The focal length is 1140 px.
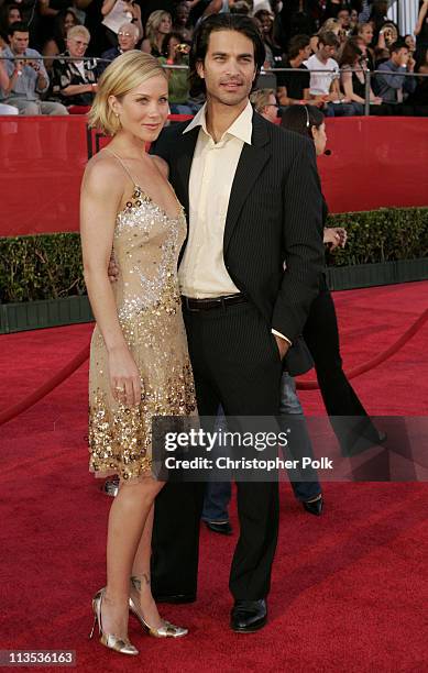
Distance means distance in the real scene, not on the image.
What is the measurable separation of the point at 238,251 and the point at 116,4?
935 centimetres

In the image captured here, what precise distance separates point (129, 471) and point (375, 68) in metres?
11.6

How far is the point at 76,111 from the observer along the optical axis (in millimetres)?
10695

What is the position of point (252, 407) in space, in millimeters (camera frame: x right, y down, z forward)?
(121, 223, 3586)

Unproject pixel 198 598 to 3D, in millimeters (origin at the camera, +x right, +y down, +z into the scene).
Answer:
(-53, 903, 3932)

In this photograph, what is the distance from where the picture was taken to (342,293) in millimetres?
11492

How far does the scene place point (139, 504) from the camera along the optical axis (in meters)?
3.40

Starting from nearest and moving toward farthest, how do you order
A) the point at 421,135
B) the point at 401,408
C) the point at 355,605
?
the point at 355,605, the point at 401,408, the point at 421,135

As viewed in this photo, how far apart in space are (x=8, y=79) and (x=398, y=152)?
525 centimetres

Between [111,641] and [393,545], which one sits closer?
[111,641]

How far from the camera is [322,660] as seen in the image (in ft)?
11.2

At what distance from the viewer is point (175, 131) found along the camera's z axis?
379cm

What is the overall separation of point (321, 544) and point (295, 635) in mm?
881

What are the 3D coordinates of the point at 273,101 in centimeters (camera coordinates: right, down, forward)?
(43, -171, 831)

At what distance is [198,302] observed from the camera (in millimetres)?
3590

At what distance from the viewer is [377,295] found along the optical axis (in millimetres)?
11305

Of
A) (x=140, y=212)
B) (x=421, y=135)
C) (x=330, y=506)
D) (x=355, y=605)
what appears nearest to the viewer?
(x=140, y=212)

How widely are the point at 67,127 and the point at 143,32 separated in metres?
2.86

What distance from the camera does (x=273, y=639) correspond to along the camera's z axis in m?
3.58

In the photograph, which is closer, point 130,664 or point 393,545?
point 130,664

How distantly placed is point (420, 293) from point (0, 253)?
432 cm

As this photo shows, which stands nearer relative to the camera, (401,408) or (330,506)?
(330,506)

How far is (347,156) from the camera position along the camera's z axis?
12898mm
